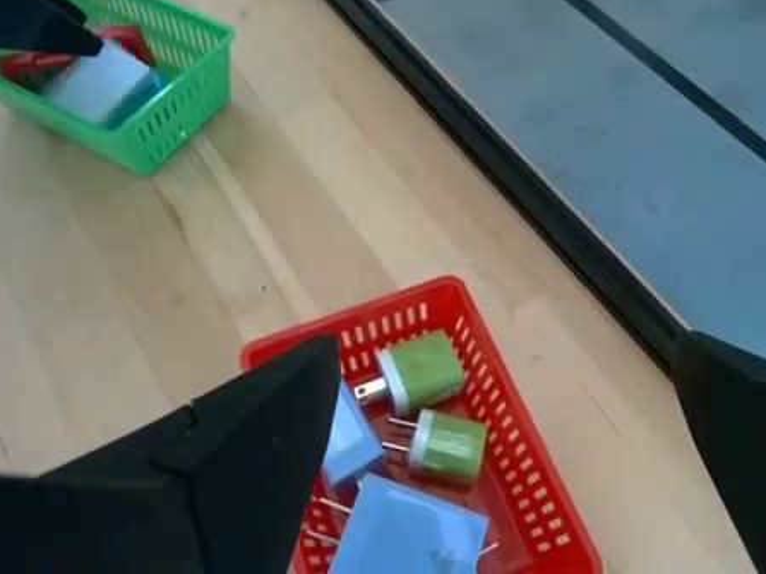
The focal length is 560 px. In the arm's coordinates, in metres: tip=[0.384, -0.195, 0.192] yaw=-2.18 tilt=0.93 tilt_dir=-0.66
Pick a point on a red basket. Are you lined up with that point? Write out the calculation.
Red basket: at (520, 494)
Where the gripper would land if it went straight down: (463, 496)
Error right in the image ≈ 0.030 m
Error up in the image ≈ 0.008 m
Image right, in the arm's axes = (cos(yaw), sin(yaw)) = (cos(-2.18), sin(-2.18)) = (-0.572, -0.820)
Image up, in the arm's axes = (-sin(yaw), cos(yaw)) = (0.820, -0.572)
Move = error right × image right + error up × image up = 0.030 × (-0.572, -0.820) + 0.008 × (0.820, -0.572) = (-0.011, -0.029) m
Goal = tip + move = (0.384, -0.195) + (-0.011, -0.029) = (0.373, -0.224) m
Distance to move = √((-0.011)² + (-0.029)²) = 0.031 m
Lined up (within 0.02 m)? 0.031 ≥ 0.02, so no
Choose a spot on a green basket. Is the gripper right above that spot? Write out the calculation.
Green basket: at (187, 40)
Where the gripper would land if it went straight down: (463, 496)
Error right in the image ≈ -0.197 m
Error up in the image ≈ 0.297 m
Image right, in the arm's axes = (cos(yaw), sin(yaw)) = (cos(-2.18), sin(-2.18)) = (-0.572, -0.820)
Image up, in the arm's axes = (-sin(yaw), cos(yaw)) = (0.820, -0.572)
Move = error right × image right + error up × image up = -0.197 × (-0.572, -0.820) + 0.297 × (0.820, -0.572) = (0.356, -0.008) m
Goal = tip + move = (0.384, -0.195) + (0.356, -0.008) = (0.740, -0.203) m
Distance to move = √(0.356² + (-0.008)²) = 0.356 m
Lined up (within 0.02 m)? 0.356 ≥ 0.02, so no
